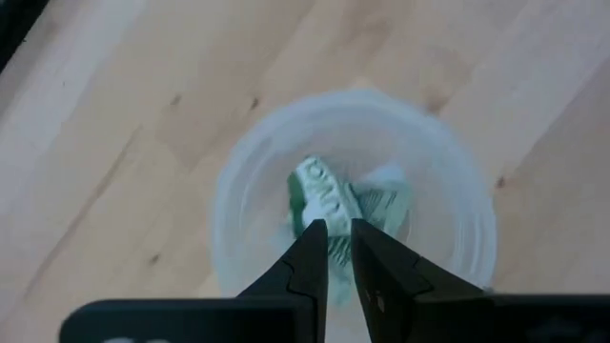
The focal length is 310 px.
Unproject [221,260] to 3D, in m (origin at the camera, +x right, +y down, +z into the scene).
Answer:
(-0.037, 0.037, 0.133)

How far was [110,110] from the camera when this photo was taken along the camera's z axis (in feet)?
0.658

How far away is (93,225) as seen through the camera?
0.197 m

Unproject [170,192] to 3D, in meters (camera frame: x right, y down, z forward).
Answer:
(-0.085, 0.011, 0.189)

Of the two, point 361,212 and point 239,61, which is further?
point 239,61

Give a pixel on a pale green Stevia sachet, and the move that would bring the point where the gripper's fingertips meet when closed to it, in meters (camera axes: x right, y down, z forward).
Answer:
(322, 194), offset (-0.003, -0.009, 0.043)

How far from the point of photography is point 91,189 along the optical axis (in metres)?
0.199

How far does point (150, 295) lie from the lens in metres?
0.187

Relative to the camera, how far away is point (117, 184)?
0.196 metres

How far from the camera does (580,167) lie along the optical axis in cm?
15.2

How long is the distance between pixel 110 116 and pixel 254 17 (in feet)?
0.373

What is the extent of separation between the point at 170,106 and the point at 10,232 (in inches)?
5.60

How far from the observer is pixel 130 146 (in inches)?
7.73

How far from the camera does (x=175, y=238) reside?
187 mm

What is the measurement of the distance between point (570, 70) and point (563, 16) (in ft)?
0.093

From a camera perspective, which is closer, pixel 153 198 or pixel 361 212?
pixel 361 212
